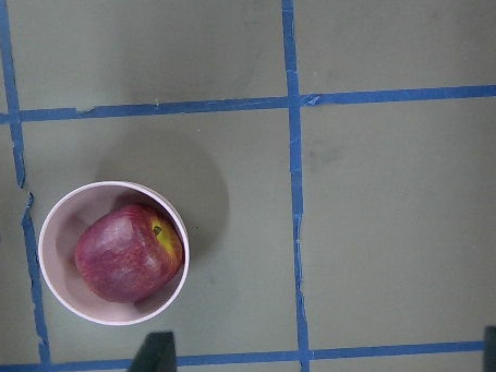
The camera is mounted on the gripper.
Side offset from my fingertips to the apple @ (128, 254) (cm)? It's 13.9 cm left.
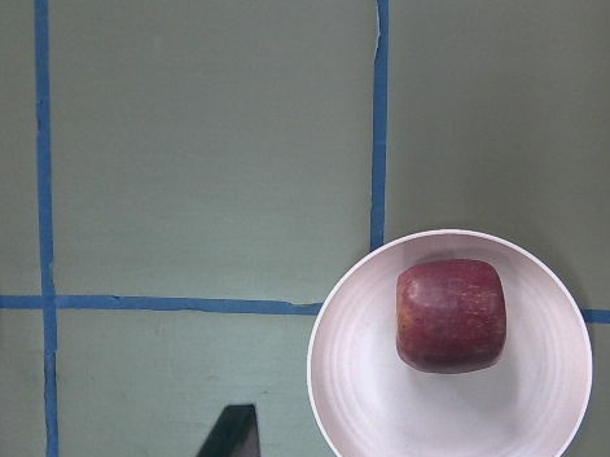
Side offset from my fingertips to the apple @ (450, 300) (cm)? It's 1.7 cm right.
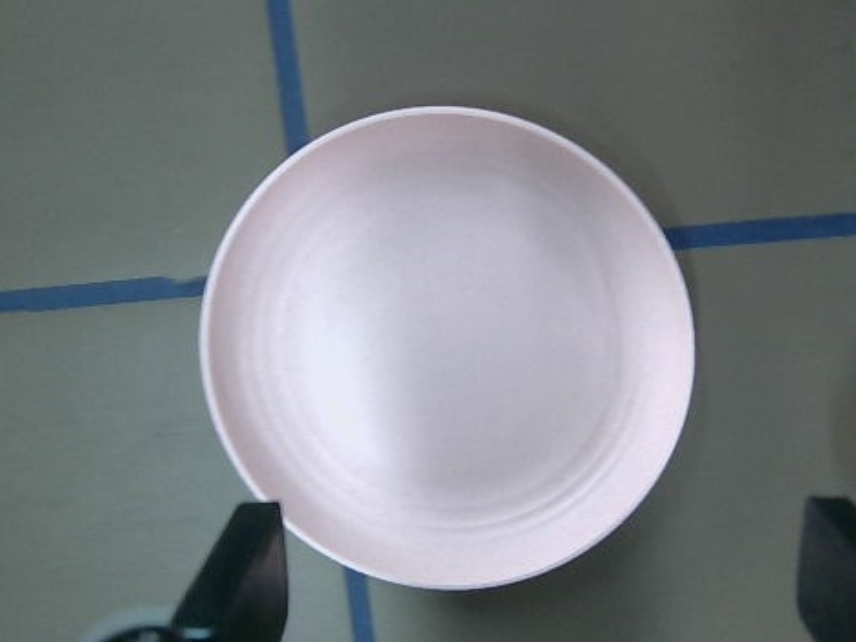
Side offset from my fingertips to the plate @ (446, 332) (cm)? It's 3.0 cm left.
